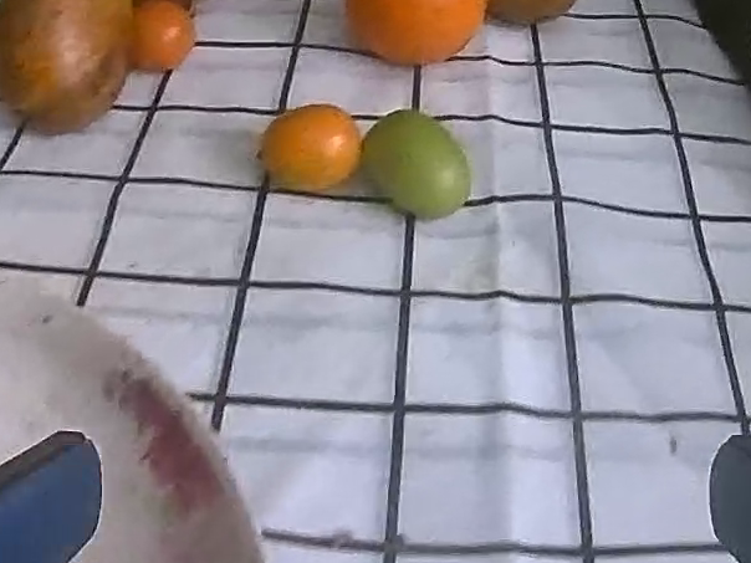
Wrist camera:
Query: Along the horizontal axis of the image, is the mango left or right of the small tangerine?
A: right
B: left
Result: B
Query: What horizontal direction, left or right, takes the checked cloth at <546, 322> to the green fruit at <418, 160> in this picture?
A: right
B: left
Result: B
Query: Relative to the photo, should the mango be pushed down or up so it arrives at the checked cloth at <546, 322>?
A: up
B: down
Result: B
